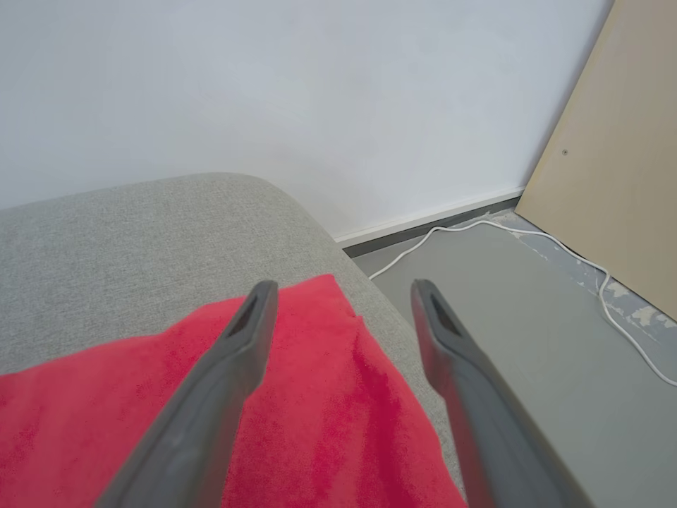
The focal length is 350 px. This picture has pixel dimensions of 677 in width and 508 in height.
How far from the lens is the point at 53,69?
0.345 m

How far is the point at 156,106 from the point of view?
41.0 centimetres

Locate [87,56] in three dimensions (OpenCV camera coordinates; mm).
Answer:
(-255, -201, 351)

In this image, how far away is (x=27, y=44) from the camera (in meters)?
0.323

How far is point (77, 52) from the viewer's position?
0.345 meters

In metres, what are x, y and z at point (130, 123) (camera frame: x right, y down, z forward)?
(-0.244, -0.153, 0.410)

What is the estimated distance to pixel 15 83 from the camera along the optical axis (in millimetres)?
337

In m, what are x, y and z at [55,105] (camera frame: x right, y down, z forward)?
(-0.297, -0.156, 0.364)

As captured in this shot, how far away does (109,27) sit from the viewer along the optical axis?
345mm

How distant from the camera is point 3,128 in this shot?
35.4cm

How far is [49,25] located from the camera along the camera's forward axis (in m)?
0.322

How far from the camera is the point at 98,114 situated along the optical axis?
38.9cm
